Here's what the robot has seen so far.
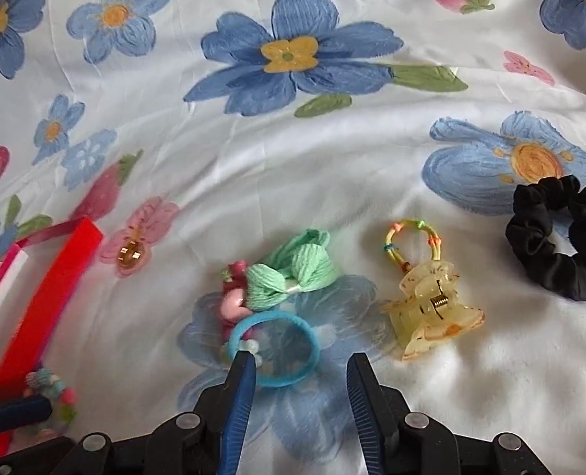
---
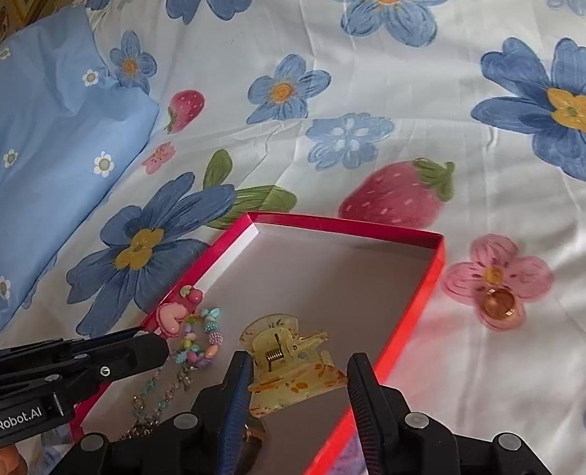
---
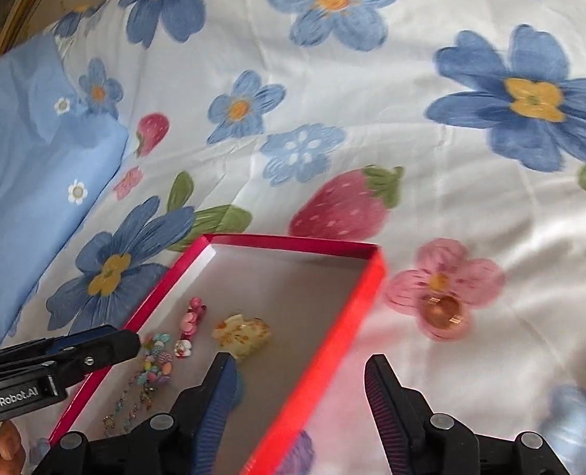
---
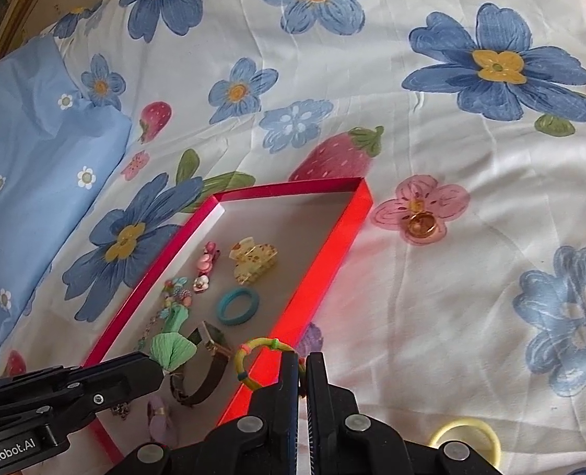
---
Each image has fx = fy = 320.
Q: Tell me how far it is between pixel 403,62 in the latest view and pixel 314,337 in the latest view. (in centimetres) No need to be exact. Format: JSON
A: {"answer_cm": 43}
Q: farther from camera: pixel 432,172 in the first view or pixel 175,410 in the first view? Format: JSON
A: {"answer": "pixel 432,172 in the first view"}
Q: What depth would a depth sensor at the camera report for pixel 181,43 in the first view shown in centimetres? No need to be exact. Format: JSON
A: {"answer_cm": 40}
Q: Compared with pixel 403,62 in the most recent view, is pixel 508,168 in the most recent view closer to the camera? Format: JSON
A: {"answer": true}
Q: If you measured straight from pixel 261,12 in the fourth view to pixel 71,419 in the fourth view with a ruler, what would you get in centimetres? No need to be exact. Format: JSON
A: {"answer_cm": 57}
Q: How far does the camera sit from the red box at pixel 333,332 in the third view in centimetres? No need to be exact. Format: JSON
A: {"answer_cm": 17}
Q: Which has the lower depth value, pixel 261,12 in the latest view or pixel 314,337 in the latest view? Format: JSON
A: {"answer": "pixel 314,337 in the latest view"}
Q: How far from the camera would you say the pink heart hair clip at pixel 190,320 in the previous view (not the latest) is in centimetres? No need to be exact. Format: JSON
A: {"answer_cm": 27}
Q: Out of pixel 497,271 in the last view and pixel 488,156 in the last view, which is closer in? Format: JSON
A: {"answer": "pixel 497,271 in the last view"}
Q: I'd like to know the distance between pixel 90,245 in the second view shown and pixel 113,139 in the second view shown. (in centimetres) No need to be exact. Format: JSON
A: {"answer_cm": 24}
